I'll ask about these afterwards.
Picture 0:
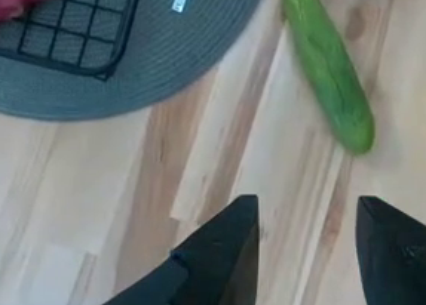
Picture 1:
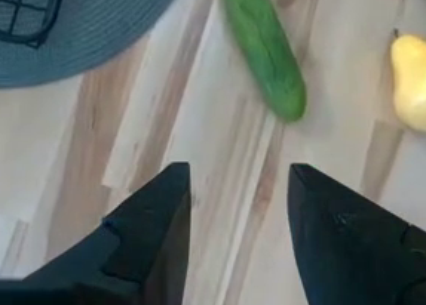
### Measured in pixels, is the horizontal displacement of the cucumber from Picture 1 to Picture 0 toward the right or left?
right

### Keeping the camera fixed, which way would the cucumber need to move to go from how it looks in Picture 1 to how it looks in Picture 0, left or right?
right

